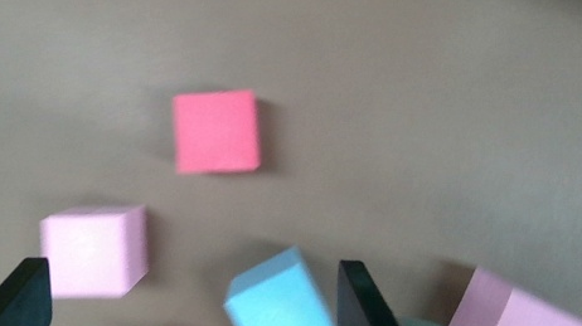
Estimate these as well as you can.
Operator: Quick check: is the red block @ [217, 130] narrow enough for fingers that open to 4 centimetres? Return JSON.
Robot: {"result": false}
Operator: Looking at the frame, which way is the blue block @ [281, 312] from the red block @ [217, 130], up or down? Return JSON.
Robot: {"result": "down"}
